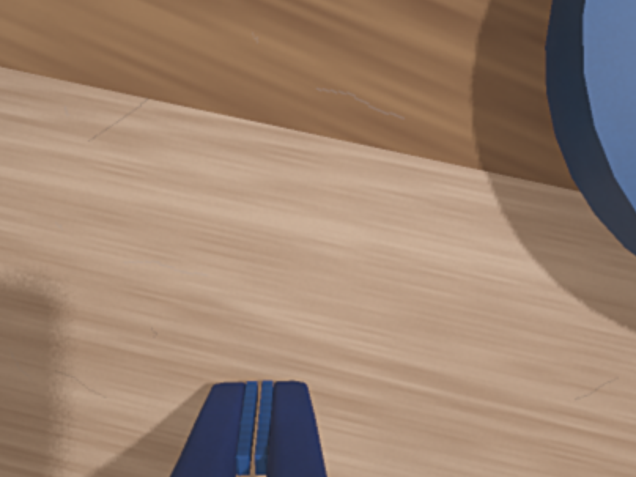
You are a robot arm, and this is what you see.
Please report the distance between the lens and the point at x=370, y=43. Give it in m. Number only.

0.135

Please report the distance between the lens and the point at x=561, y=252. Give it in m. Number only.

0.135

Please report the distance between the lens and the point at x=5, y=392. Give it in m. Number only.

0.146

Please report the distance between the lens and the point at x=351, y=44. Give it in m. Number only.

0.135

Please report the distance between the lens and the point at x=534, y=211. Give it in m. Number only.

0.134

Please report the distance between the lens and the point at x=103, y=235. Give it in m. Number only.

0.142

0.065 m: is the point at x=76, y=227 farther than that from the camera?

Yes.

